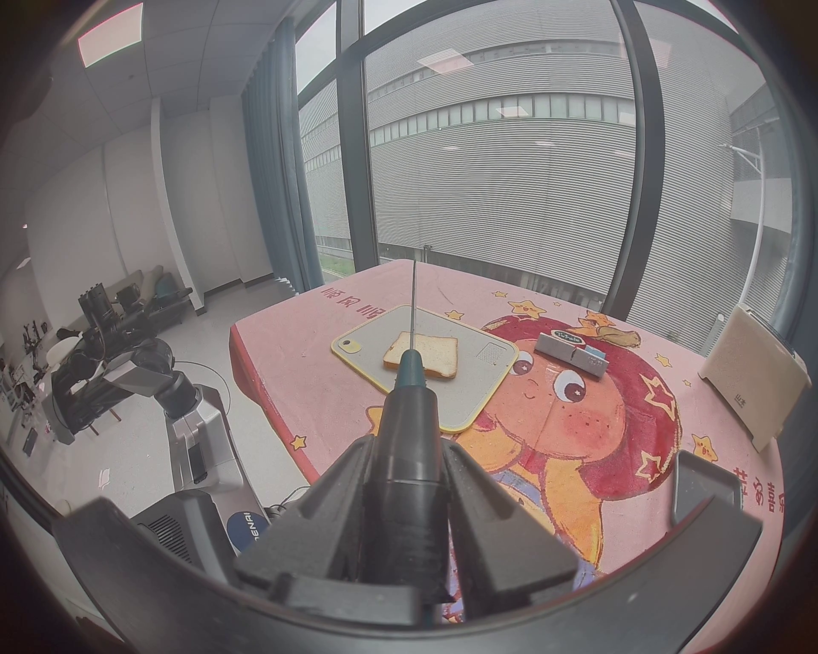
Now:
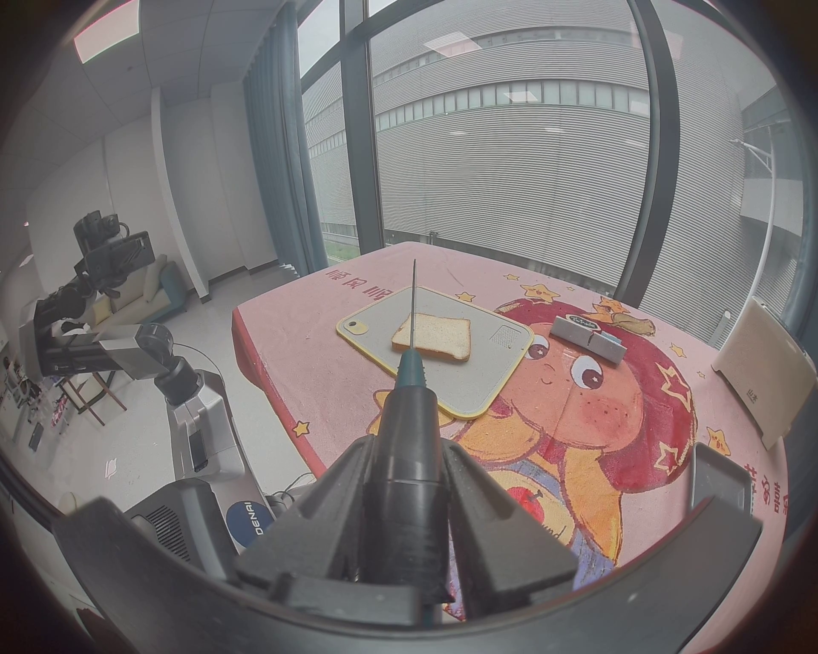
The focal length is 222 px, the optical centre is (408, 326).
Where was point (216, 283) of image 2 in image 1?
[212, 295]
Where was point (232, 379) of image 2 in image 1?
[229, 393]
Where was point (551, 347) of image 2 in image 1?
[535, 363]
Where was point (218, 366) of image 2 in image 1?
[216, 380]
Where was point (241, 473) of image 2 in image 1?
[240, 485]
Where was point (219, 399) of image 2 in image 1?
[217, 413]
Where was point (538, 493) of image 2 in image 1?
[520, 501]
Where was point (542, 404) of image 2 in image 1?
[524, 418]
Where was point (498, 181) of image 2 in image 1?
[488, 198]
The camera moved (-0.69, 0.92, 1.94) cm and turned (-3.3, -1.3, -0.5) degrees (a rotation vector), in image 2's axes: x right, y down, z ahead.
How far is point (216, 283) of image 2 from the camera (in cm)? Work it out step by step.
Same point in image 1: (212, 295)
Lens distortion: too large to triangulate
Depth by eye ≈ 272.6 cm
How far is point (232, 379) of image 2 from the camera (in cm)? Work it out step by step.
Same point in image 1: (229, 393)
Lens distortion: too large to triangulate
Depth by eye ≈ 126.8 cm
